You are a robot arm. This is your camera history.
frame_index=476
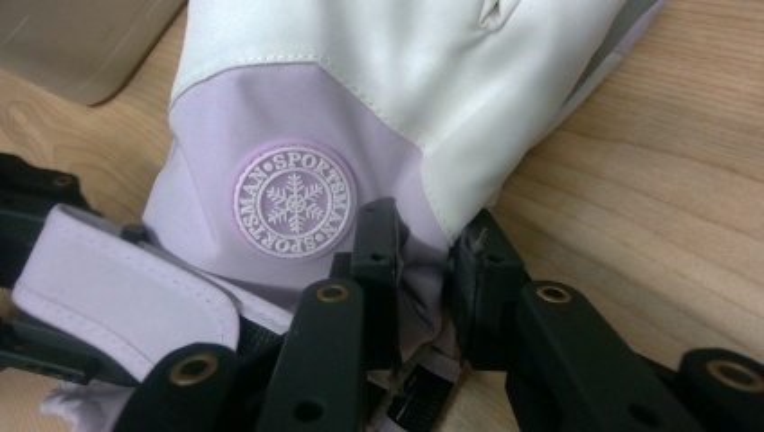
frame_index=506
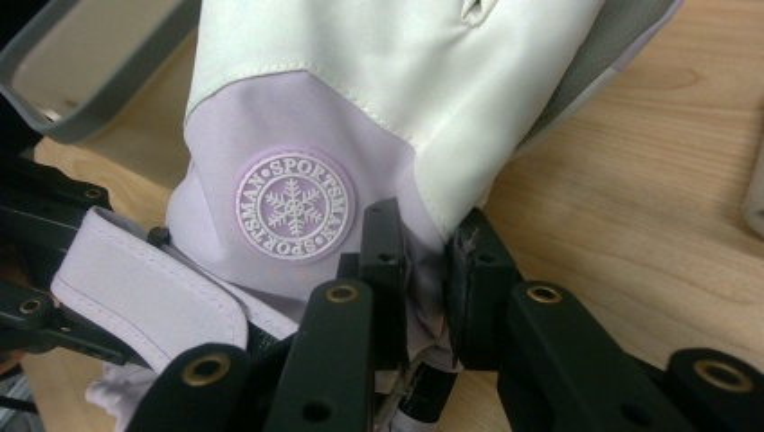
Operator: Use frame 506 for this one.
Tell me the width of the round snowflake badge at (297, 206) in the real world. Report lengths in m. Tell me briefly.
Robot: 0.027 m wide.
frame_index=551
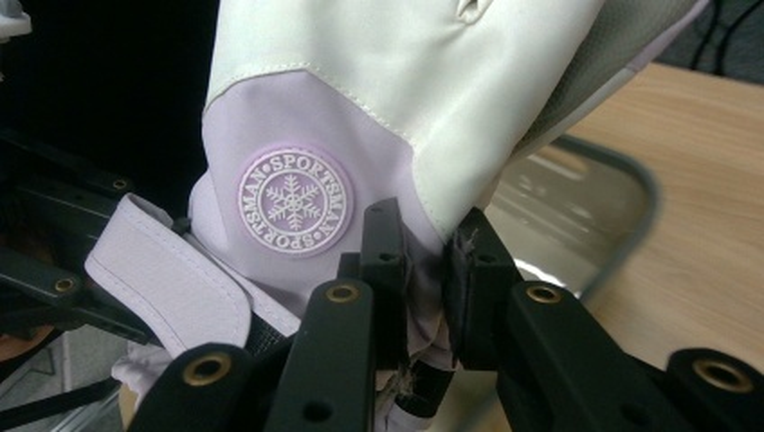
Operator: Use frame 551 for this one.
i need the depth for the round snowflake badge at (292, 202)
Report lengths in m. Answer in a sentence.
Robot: I'd estimate 0.095 m.
